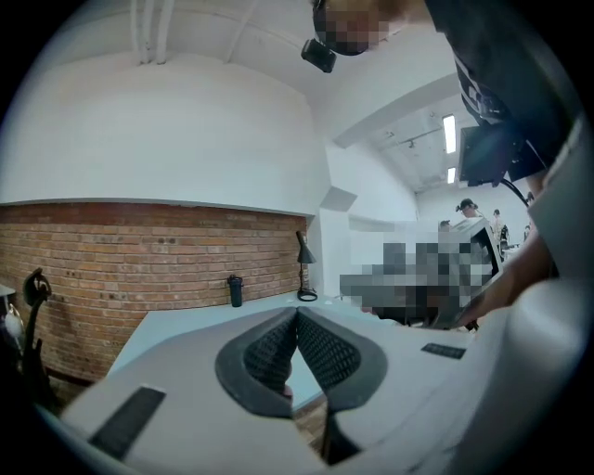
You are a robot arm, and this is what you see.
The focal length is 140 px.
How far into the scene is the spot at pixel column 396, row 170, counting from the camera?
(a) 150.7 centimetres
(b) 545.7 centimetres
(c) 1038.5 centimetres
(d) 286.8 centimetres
(d) 286.8 centimetres
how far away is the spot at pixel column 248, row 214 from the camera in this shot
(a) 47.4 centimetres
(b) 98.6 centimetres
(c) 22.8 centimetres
(b) 98.6 centimetres
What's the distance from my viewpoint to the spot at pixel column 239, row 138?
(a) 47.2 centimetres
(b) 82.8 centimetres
(b) 82.8 centimetres
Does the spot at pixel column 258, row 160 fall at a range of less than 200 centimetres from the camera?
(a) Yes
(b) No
(a) Yes
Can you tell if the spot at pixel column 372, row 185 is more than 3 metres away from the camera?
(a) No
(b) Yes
(a) No
